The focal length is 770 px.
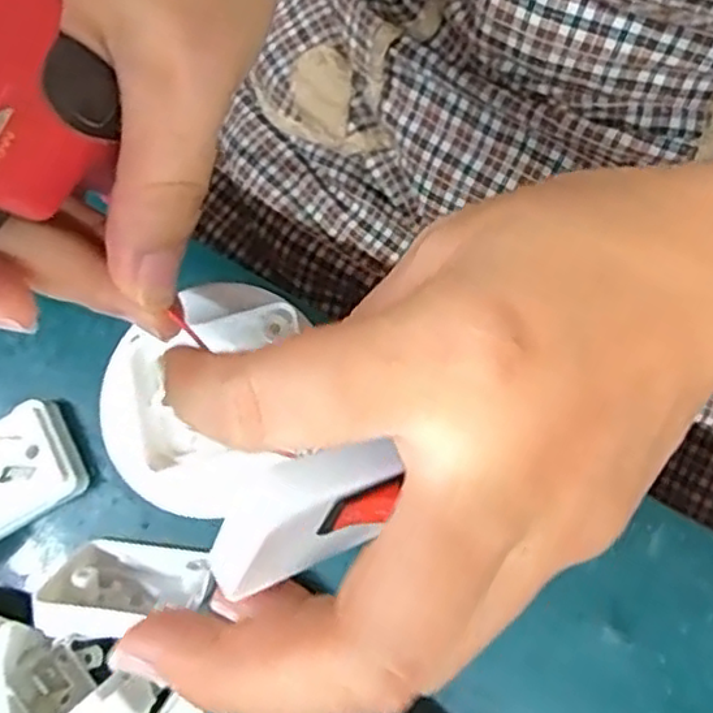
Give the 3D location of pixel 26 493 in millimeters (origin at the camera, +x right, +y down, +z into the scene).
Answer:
(-113, 46, 288)

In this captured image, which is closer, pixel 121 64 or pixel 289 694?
pixel 289 694

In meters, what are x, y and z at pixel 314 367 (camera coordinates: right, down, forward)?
(-0.007, 0.002, 0.142)

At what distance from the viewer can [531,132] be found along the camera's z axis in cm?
32.1

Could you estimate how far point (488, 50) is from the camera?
0.983 ft

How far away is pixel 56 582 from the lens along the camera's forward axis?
27.1cm

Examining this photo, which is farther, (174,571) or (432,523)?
(174,571)

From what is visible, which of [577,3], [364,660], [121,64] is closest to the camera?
[364,660]

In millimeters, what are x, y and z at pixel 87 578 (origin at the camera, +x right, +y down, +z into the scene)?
(-86, 70, 271)

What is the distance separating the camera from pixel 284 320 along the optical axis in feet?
0.71

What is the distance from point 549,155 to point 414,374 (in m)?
0.22

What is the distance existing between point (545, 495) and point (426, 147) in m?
0.23

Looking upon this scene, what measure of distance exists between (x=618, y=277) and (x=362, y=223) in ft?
0.88

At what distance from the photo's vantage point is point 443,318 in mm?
142

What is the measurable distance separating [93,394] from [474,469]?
20.4 cm

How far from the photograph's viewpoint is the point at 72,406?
305mm

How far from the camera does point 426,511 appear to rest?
0.463ft

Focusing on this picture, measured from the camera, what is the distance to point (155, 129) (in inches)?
6.90

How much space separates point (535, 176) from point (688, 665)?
19.8 centimetres

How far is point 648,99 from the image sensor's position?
0.939 feet

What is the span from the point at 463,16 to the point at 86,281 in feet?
0.64

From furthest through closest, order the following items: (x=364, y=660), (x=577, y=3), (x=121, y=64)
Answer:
1. (x=577, y=3)
2. (x=121, y=64)
3. (x=364, y=660)

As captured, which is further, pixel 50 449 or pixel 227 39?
pixel 50 449
